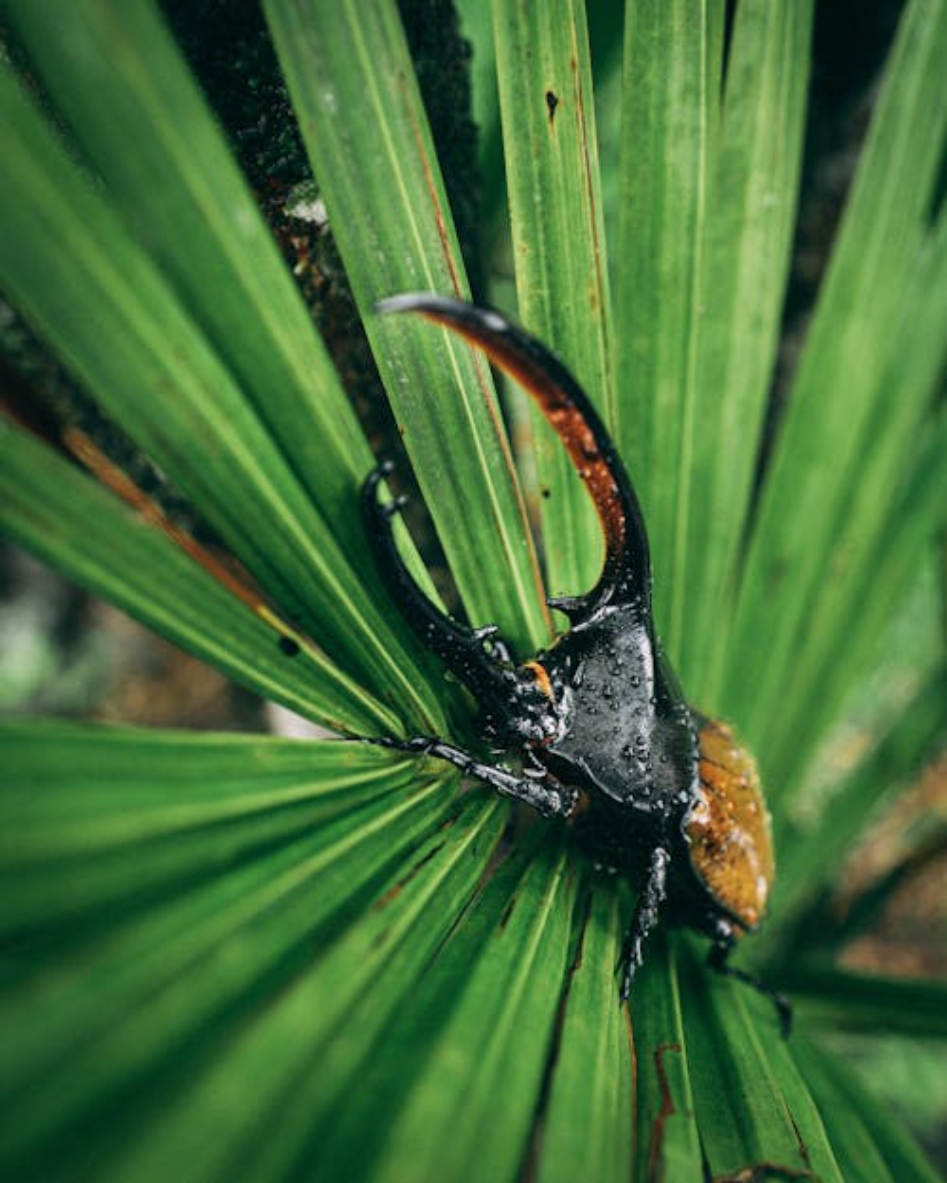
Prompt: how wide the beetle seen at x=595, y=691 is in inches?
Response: Something like 1.5in.

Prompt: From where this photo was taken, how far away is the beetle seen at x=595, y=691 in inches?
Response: I'd estimate 4.5in.

